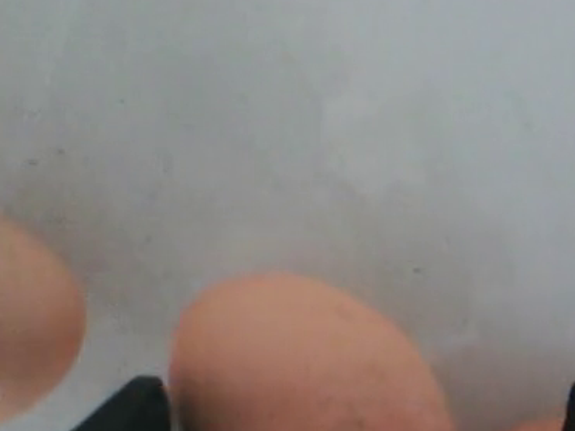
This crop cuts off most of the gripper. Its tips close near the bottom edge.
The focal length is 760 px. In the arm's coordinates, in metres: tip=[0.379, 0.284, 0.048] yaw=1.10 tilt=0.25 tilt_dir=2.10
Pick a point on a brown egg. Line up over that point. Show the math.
Brown egg: at (318, 425)
Spot straight below the gripper: (372, 429)
Gap right in the picture ≈ -0.009 m
Gap up in the picture ≈ 0.003 m
Picture right, in the arm's axes = (cos(yaw), sin(yaw)) = (cos(1.10), sin(1.10)) = (0.454, 0.891)
Picture up, in the arm's axes = (-sin(yaw), cos(yaw)) = (-0.891, 0.454)
Move = gap right × picture right + gap up × picture up = -0.009 × (0.454, 0.891) + 0.003 × (-0.891, 0.454) = (-0.007, -0.007) m
Target = tip + move = (0.379, 0.284) + (-0.007, -0.007) = (0.372, 0.277) m
Distance to move = √((-0.007)² + (-0.007)²) = 0.010 m
Lined up before the move (within 0.02 m)? 0.010 < 0.02, so yes
